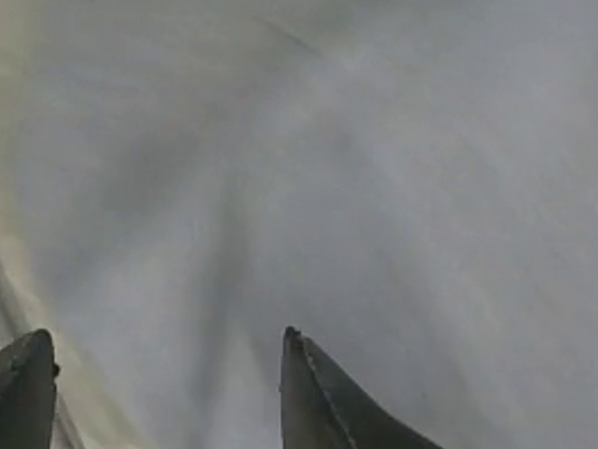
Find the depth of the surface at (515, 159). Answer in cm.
23.9 centimetres
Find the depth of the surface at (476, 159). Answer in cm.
24.0 centimetres
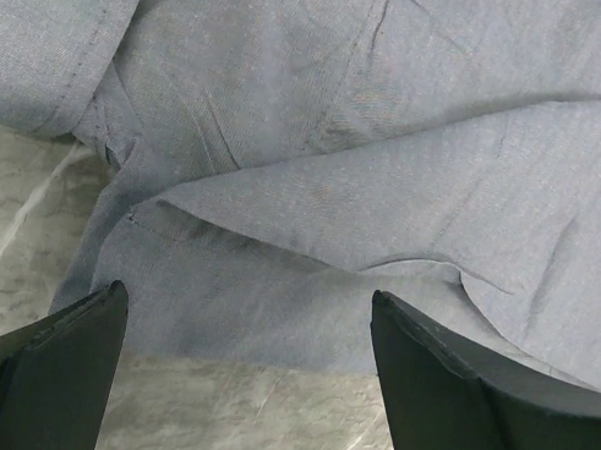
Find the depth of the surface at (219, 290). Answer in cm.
19.1 centimetres
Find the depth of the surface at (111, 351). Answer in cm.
13.3 centimetres
